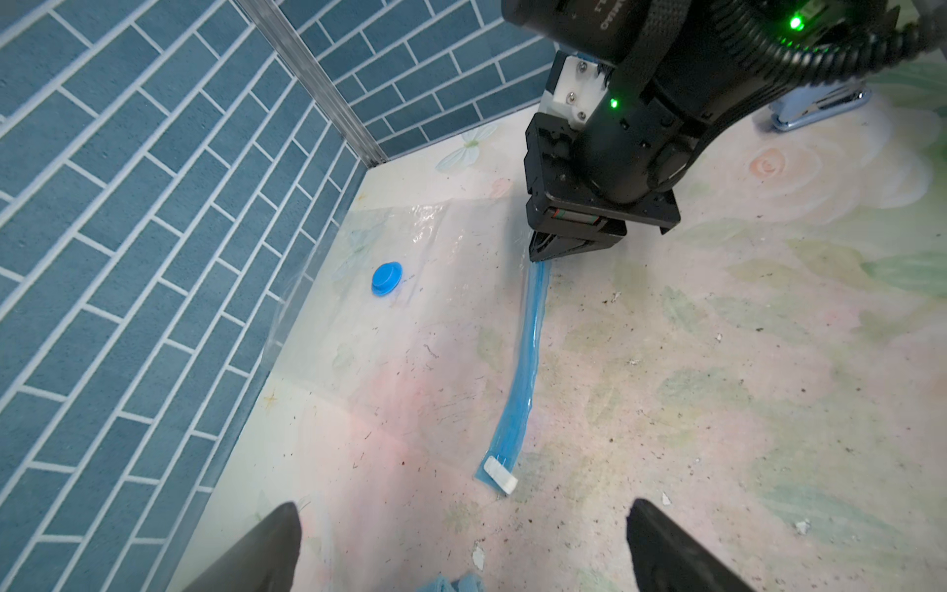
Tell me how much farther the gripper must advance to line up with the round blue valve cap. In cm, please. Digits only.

35.6

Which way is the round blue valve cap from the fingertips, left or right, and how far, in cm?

10.3 left

